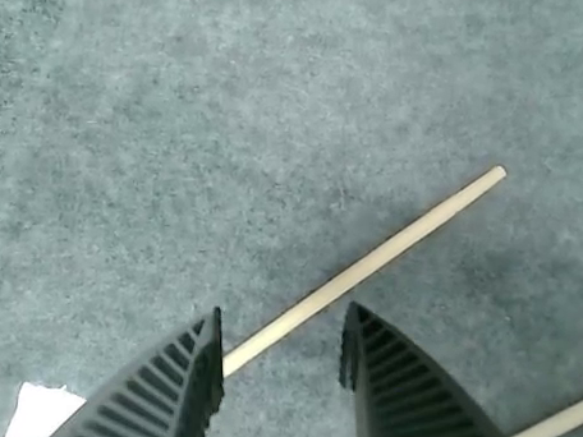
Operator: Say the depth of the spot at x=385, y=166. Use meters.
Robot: 0.193 meters
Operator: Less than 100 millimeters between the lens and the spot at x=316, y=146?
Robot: no
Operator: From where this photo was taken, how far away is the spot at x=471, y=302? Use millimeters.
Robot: 188 millimeters
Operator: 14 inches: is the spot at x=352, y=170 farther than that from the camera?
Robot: no
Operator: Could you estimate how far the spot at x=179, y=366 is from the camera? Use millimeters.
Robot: 109 millimeters
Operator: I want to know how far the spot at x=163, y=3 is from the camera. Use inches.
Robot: 7.8 inches
